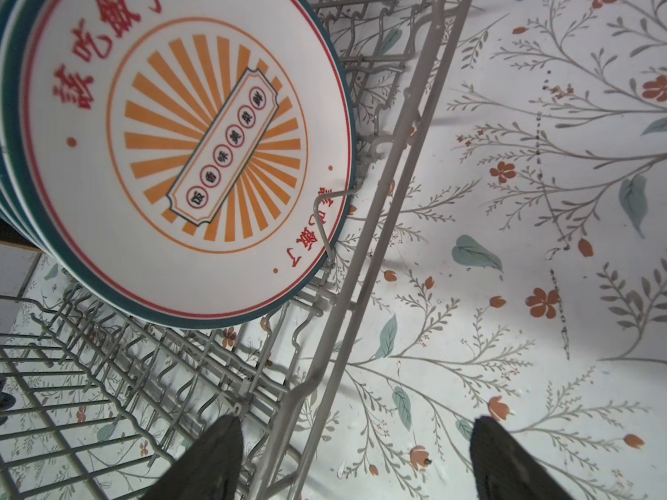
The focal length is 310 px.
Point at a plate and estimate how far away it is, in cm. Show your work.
Pixel: (174, 103)
Opposite edges: (5, 158), (352, 158)
Size in the image = 352 − 5 = 347 px
Physical size ≈ 17.9 cm
Depth = focal length × physical size ÷ size in the image = 310 × 17.9 ÷ 347 = 16.0 cm
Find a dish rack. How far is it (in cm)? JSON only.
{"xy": [165, 377], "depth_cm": 28.2}
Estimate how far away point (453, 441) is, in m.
0.177
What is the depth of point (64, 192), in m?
0.117
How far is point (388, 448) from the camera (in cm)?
19.1
